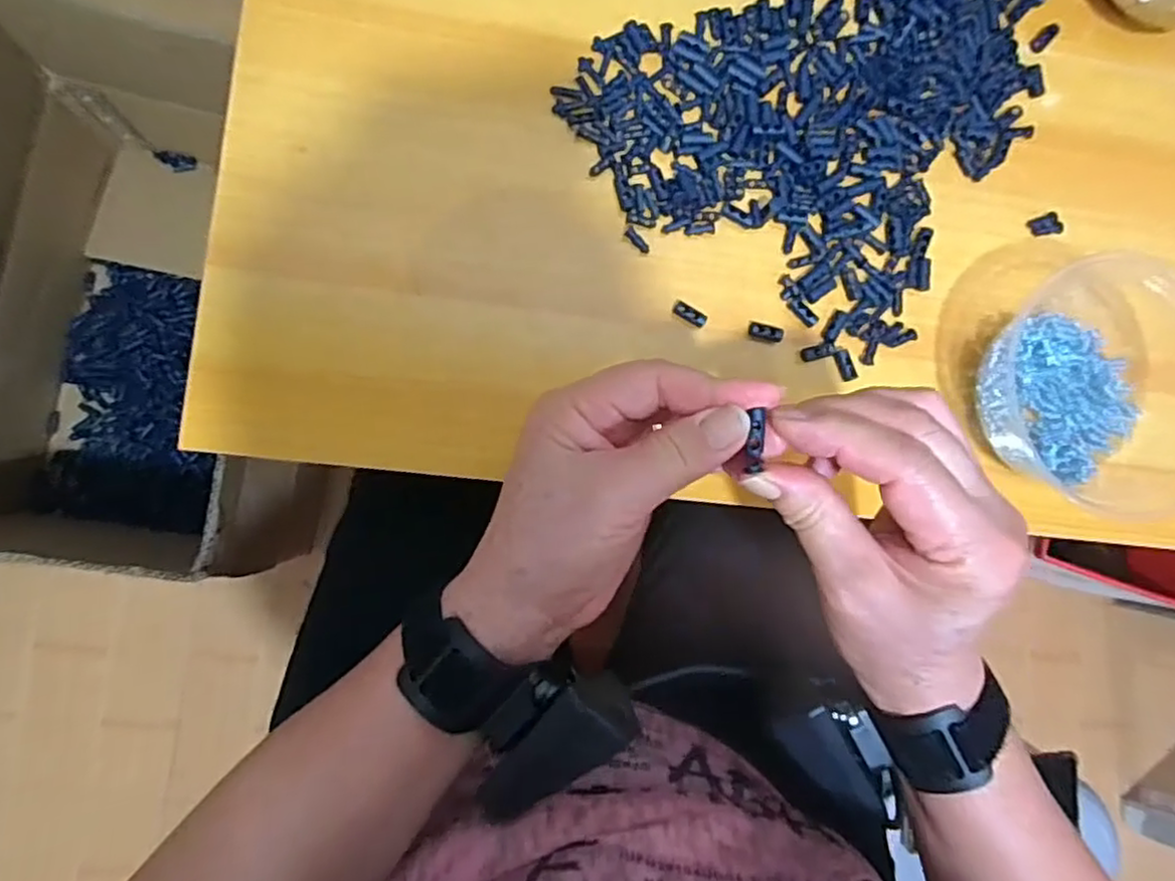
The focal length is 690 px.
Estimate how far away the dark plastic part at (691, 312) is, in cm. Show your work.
Opposite edges: (673, 305), (705, 323)
Actual size ≈ 2.1 cm
Size in pixels = √((705 − 673)² + (323 − 305)²) = 37 px
Depth = focal length × actual size ÷ size in pixels = 690 × 2.1 ÷ 37 = 39.2 cm
